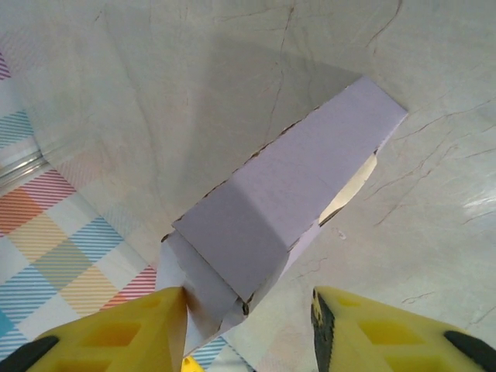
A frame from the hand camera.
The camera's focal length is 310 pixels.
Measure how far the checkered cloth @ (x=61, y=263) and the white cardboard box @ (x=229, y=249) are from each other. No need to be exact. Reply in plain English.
From the checkered cloth @ (x=61, y=263) to the white cardboard box @ (x=229, y=249) it is 73 centimetres.
